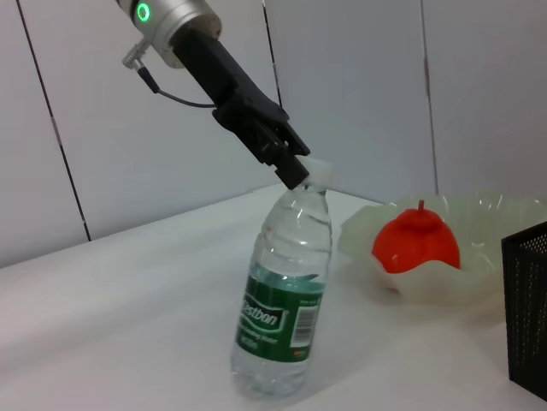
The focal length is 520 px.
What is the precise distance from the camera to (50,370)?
0.510 metres

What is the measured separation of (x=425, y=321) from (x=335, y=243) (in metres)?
0.228

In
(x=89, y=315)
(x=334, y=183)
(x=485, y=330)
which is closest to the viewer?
(x=485, y=330)

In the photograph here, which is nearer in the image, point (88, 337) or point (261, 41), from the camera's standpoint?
point (88, 337)

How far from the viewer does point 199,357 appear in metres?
0.484

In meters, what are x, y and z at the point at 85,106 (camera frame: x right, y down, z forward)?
(-0.321, -0.166, 0.863)

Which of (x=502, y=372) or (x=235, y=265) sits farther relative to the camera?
(x=235, y=265)

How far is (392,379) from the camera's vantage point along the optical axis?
1.326 ft

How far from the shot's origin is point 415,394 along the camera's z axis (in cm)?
38.3

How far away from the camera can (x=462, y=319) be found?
1.531ft

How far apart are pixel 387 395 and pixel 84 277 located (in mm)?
495

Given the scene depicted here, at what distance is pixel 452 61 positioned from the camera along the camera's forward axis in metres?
0.603

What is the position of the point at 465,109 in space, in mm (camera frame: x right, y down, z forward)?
(217, -114, 608)

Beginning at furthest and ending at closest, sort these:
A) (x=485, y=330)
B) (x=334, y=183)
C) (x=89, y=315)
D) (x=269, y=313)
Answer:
(x=334, y=183), (x=89, y=315), (x=485, y=330), (x=269, y=313)

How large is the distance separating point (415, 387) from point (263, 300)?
0.132 m

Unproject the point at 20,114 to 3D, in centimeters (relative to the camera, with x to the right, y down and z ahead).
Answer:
(-40.7, -14.5, 82.1)

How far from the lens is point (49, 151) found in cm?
85.2

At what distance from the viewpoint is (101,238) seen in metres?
0.922

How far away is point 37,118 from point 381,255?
60.7 cm

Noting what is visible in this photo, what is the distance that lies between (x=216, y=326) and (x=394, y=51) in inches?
16.50

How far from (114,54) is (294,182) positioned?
601mm

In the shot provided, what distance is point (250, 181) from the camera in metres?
1.024

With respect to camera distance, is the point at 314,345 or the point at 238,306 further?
the point at 238,306
